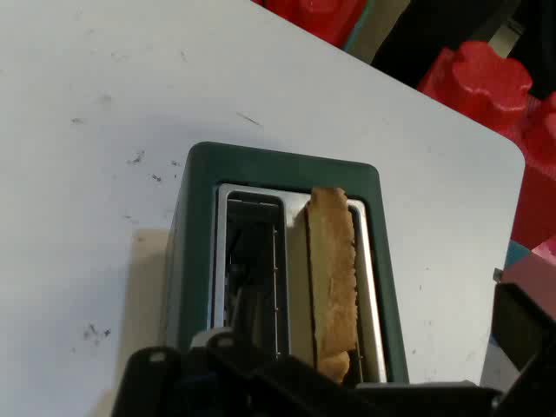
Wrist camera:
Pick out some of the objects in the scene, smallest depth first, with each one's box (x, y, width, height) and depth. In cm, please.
- bread slice: [307, 189, 50, 192]; 26.2 cm
- green toaster: [162, 142, 246, 244]; 38.4 cm

